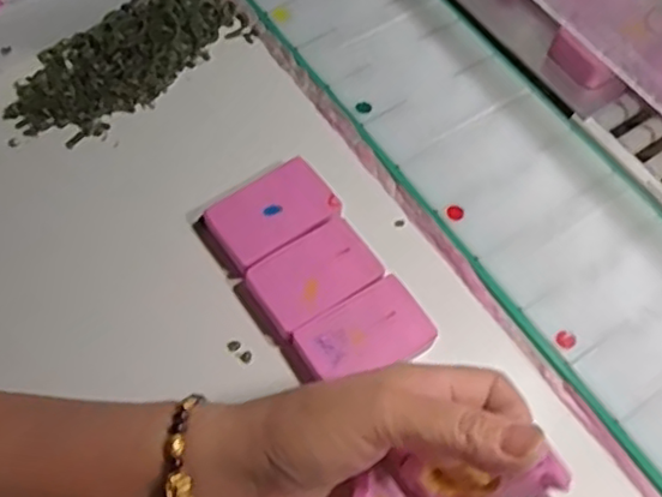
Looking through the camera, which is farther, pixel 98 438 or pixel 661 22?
pixel 661 22

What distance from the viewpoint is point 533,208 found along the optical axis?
1.448ft

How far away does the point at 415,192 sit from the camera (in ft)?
1.462

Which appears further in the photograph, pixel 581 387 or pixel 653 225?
pixel 653 225

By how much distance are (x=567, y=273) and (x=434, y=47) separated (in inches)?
7.13

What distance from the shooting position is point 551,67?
50.8cm

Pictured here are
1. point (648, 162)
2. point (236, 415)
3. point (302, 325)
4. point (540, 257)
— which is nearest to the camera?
point (236, 415)

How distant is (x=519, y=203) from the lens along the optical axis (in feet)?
1.450

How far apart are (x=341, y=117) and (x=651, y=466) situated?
27.0cm

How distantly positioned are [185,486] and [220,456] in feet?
0.062

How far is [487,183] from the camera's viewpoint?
447 mm

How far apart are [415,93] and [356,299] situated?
0.158 m

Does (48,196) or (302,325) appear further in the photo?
(48,196)

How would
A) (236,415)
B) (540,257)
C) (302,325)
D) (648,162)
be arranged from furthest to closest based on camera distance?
(648,162) → (540,257) → (302,325) → (236,415)

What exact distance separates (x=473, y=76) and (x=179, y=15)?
0.204 metres

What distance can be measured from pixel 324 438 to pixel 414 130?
0.828 ft

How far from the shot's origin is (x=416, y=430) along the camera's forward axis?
0.850ft

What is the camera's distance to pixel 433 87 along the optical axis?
1.568ft

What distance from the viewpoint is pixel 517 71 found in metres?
0.496

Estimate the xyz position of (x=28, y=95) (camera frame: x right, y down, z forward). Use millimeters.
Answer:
(-196, -99, 458)

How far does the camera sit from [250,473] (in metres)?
0.281

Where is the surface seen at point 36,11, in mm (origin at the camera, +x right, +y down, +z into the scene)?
(-190, -153, 457)

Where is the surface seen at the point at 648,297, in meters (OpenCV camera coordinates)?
(0.181, 0.028, 0.419)
